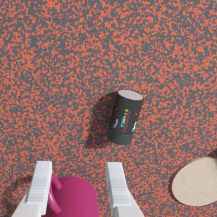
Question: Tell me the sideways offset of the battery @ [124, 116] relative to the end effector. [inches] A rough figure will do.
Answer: 2 to the right

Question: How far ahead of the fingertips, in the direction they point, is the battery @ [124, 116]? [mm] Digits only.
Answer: 156

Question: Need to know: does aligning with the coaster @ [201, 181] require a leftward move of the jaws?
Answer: no

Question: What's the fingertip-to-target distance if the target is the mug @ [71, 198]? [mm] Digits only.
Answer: 213

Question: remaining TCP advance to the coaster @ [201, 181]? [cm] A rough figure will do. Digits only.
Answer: 19

